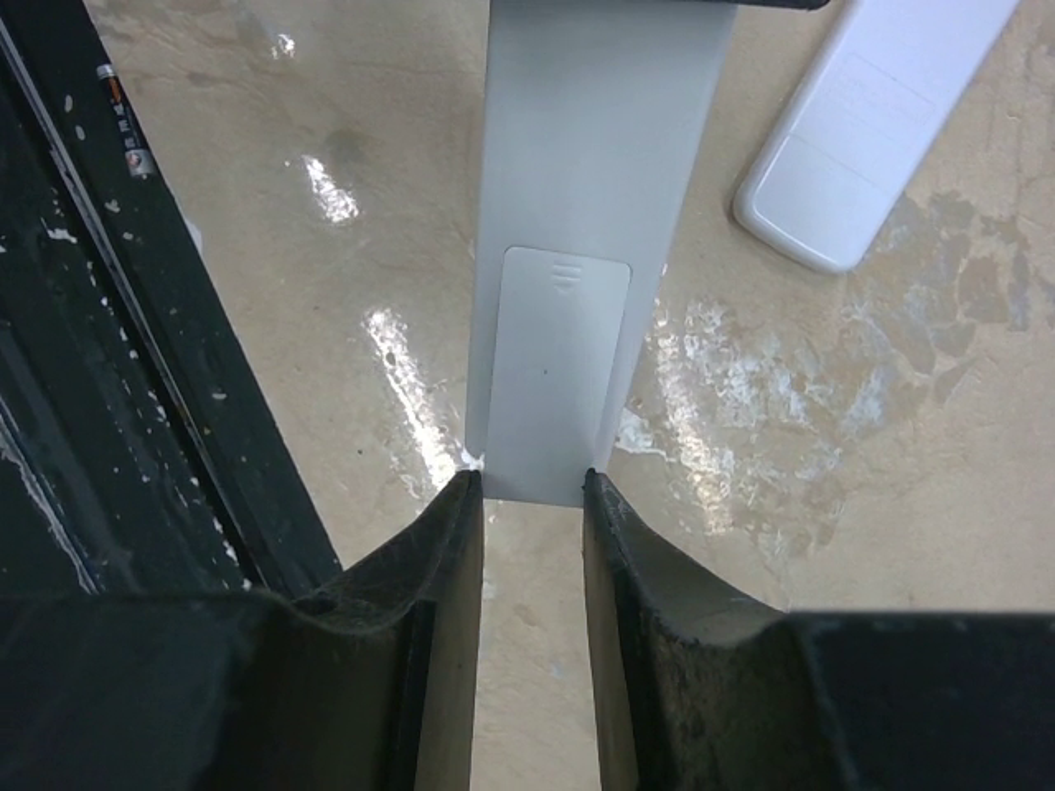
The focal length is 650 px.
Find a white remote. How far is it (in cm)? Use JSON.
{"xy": [884, 83], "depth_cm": 23.3}
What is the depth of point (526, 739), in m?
0.305
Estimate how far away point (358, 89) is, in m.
0.247
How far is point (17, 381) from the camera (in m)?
0.262
